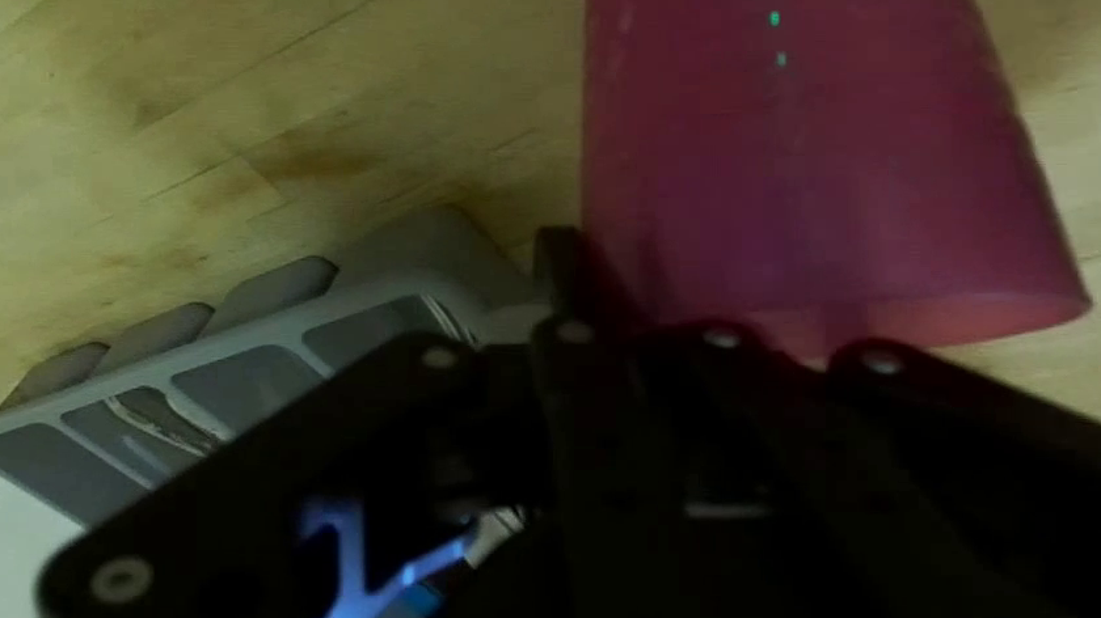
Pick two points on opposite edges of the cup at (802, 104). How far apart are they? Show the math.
Real size ~ 6.7 cm
Opposite edges: (583, 188), (988, 33)
Apparent size = sqrt((988 - 583)**2 + (188 - 33)**2) = 434 px
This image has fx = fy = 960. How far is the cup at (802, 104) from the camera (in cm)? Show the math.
Distance from the camera = focal length * real size / apparent size = 960 * 6.7 / 434 = 14.8 cm
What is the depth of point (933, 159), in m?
0.132
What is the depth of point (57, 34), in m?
0.276
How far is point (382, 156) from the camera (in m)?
0.283
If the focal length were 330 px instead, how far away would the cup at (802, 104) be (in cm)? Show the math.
Distance from the camera = focal length * real size / apparent size = 330 * 6.7 / 434 = 5.1 cm
